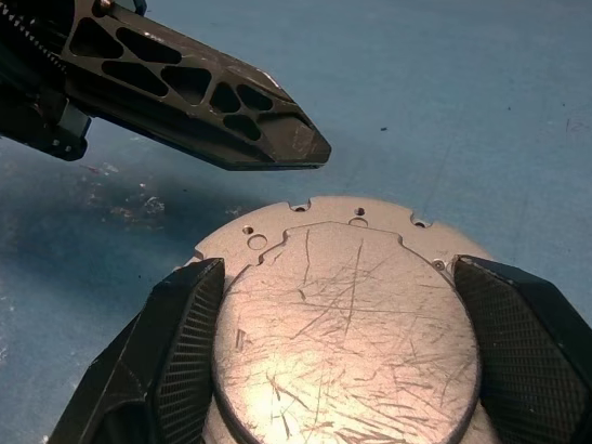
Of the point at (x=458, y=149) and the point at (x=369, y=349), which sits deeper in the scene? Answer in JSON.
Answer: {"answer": "point at (x=458, y=149)"}
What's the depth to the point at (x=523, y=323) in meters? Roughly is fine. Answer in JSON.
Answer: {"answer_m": 0.07}
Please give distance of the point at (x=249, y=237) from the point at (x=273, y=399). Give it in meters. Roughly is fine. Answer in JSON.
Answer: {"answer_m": 0.04}
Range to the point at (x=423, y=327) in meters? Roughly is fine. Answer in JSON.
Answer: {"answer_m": 0.09}
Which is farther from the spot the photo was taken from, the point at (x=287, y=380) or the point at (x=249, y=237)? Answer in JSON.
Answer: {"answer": "point at (x=249, y=237)"}
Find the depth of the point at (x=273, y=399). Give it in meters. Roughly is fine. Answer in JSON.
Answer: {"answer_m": 0.08}
